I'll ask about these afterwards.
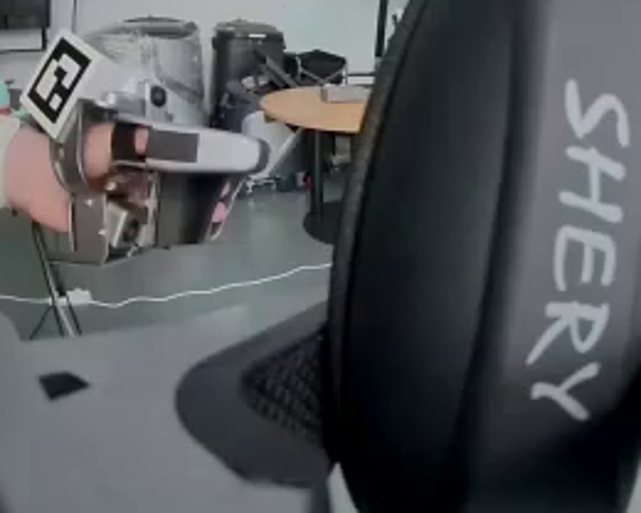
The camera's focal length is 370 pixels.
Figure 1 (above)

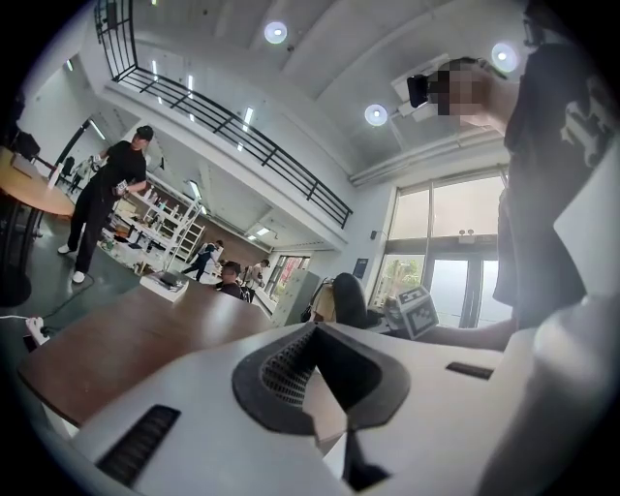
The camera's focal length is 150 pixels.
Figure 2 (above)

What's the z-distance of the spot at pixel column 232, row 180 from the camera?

About 2501 mm

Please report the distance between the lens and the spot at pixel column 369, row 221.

About 3472 mm

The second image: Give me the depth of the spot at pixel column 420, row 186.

About 3026 mm

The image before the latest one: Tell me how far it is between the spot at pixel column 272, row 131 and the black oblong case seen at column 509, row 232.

About 2647 mm

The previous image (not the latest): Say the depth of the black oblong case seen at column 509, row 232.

About 83 mm

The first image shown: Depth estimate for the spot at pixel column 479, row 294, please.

About 92 mm

